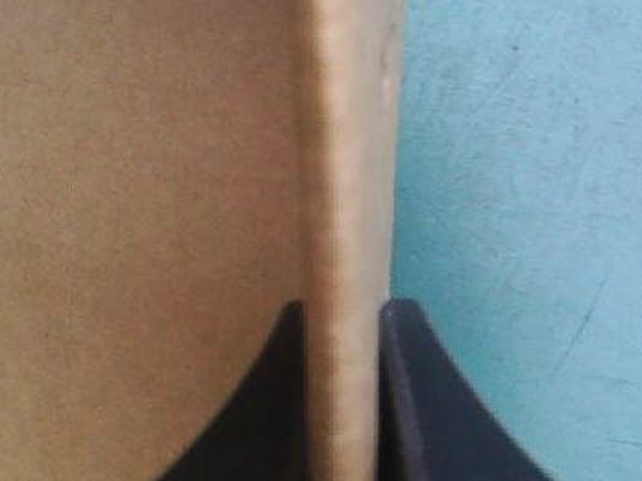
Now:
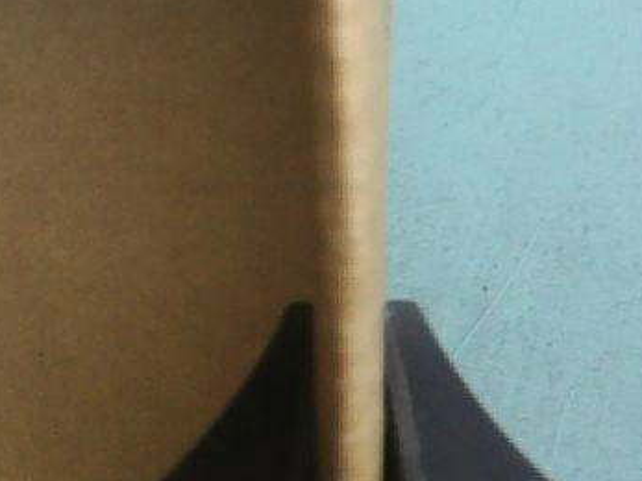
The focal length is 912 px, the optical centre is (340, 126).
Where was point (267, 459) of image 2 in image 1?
on the gripper
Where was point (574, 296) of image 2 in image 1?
[605, 56]
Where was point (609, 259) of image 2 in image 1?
out of view
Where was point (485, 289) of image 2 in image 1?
[514, 49]
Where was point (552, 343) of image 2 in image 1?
[579, 100]
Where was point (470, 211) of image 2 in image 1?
out of view
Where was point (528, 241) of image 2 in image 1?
[560, 3]
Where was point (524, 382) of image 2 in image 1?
[548, 135]
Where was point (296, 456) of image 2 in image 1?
on the gripper
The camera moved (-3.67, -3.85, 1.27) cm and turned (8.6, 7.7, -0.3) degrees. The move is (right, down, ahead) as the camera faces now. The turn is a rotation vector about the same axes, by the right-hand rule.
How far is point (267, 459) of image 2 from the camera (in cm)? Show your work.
Match in image 1: it moves with the camera, so can't triangulate
Depth by eye ≈ 8.1 cm
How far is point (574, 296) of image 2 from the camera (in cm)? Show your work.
Match in image 1: (605, 56)
Lens distortion: small
Corrected for the turn = (605, 56) rotated by (-8.6, -7.7, 0.3) degrees = (476, 194)
Shift in y = 194 - 296 = -102 px
Pixels from centre = 194 - 126 = 68 px
Depth = (focal length * move down - pixels from centre * move ahead) / shift = (912 * (-3.85) - 68 * 1.27) / (-102) = (-3511.2 - 86.36) / (-102) = -3597.56 / (-102) = 35.3 cm
